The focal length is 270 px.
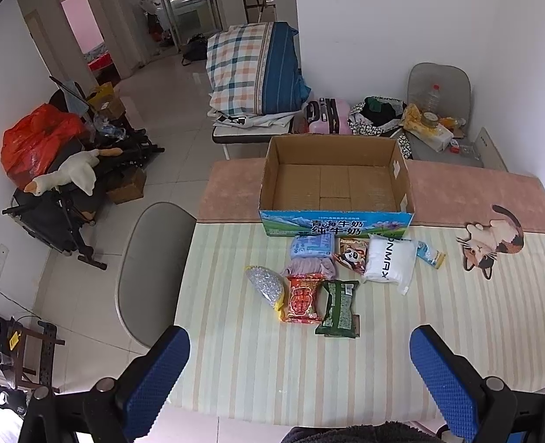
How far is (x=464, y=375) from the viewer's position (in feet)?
0.209

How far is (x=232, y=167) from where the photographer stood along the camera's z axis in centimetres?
80.9

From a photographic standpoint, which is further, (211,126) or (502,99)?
(211,126)

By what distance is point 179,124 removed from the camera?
2.316 m

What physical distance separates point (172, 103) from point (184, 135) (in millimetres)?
761

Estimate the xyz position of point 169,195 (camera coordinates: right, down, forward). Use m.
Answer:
(-0.737, -0.197, 1.805)

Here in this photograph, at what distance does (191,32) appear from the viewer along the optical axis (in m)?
3.502

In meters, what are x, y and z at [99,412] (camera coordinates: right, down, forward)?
(-0.055, 0.055, 0.053)

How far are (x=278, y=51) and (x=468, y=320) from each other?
1394 millimetres

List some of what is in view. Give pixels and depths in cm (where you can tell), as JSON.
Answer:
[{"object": "table mat", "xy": [493, 322], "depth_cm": 43.3}, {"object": "silver mesh pouch", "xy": [265, 285]}, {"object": "small blue sachet", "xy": [430, 252], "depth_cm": 55.1}, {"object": "cardboard box", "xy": [336, 182], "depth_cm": 70.5}, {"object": "red packet", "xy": [302, 299], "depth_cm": 51.5}, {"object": "white pillow-like bag", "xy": [386, 263], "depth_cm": 51.1}]

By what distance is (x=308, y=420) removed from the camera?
1.348ft

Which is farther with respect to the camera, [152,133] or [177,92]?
[177,92]

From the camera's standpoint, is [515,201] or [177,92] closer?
[515,201]

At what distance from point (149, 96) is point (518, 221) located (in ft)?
11.915

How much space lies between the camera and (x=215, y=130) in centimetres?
140.3

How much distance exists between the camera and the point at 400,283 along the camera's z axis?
19.62 inches

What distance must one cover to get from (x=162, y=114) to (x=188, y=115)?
0.381 m

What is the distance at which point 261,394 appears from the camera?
0.455 meters
